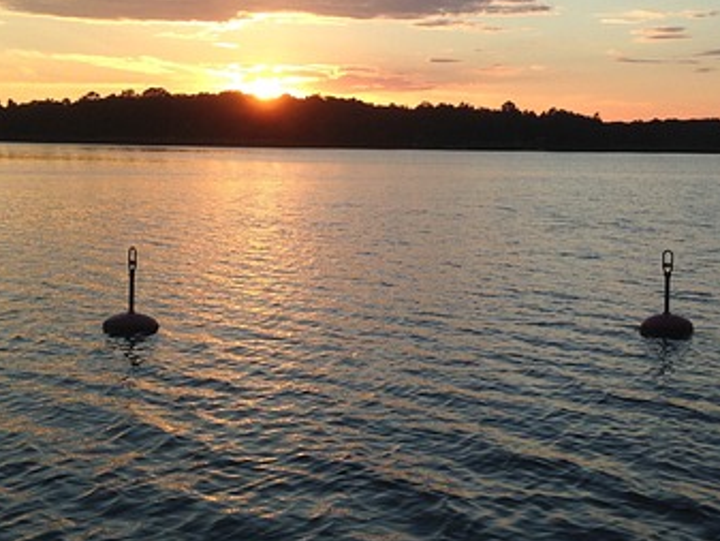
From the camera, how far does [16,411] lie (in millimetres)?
25523

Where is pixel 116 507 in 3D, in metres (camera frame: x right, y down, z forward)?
(-4.82, 4.74, 18.67)

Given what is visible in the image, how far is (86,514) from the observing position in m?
18.3

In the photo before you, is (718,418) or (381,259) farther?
(381,259)

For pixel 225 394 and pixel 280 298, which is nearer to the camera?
pixel 225 394

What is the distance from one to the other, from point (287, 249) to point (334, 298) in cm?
2161

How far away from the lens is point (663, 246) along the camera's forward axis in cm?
6544

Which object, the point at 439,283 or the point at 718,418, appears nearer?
the point at 718,418

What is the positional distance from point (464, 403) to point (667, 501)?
28.3 ft

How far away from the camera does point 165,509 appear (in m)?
18.5

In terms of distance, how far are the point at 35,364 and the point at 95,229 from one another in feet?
151

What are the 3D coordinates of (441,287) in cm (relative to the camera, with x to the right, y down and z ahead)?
(439, 92, 4768)

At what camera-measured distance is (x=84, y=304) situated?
42723 millimetres

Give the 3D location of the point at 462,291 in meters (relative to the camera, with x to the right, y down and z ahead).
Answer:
(5.37, 1.12, 46.20)

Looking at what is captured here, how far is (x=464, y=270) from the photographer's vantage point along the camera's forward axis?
177 ft

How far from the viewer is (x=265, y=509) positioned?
60.3 ft

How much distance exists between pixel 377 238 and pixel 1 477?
5353 cm

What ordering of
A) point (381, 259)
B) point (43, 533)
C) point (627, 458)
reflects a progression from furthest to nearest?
point (381, 259), point (627, 458), point (43, 533)

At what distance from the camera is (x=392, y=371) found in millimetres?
30105

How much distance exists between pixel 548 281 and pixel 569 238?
77.2 ft

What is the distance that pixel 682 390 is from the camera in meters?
26.7

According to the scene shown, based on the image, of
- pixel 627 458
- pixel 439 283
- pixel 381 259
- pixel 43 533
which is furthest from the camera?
pixel 381 259

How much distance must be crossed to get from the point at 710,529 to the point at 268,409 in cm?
1294
